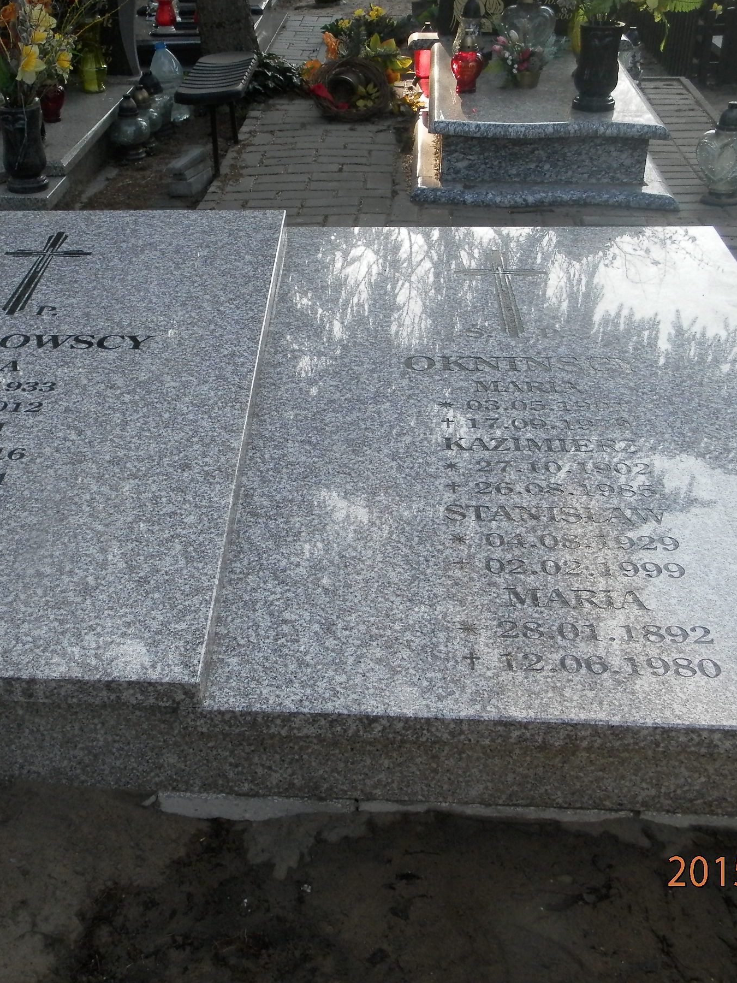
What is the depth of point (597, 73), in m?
3.810
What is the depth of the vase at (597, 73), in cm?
388.5
